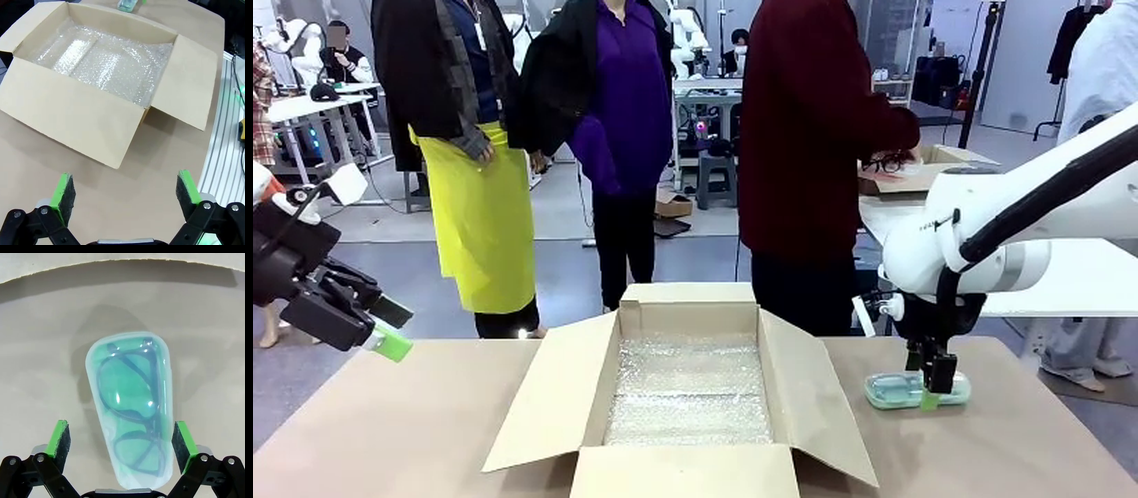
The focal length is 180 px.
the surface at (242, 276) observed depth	5 inches
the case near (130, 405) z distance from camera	6 inches
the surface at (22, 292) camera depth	5 inches
